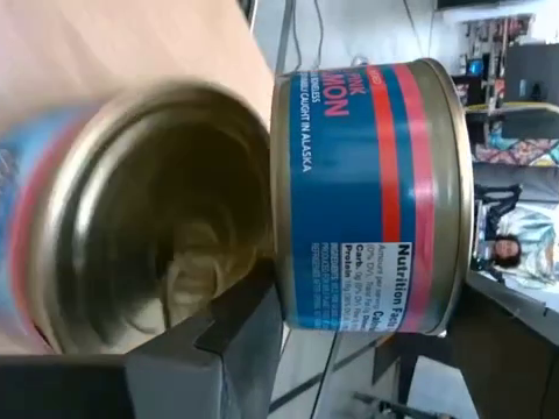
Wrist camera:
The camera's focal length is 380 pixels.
(1) how long is the blue-and-red salmon tin
Solution: ~2.7 in
(2) Can you estimate how wide the blue-and-red salmon tin actually is?
Solution: ~1.8 in
(3) What's the depth to the blue-and-red salmon tin?
Solution: ~3.3 in
